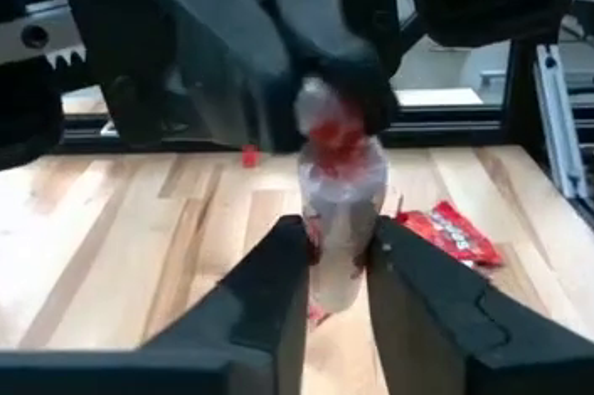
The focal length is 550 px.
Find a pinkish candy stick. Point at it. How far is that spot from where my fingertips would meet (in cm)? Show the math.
Where the fingertips would meet: at (338, 238), depth ≈ 11.0 cm
Pinkish candy stick: at (344, 199), depth ≈ 8.3 cm
Forward = object depth - fingertip depth = 8.3 - 11.0 = -2.7 cm
Right of the fingertips ≈ -0.1 cm
Down from the fingertips ≈ -1.0 cm
Total distance = √(forward² + right² + down²) = √((-2.7)² + (-0.1)² + (-1.0)²) = 2.9 cm
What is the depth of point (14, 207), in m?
0.49
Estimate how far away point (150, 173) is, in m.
0.54
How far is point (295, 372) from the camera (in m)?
0.07
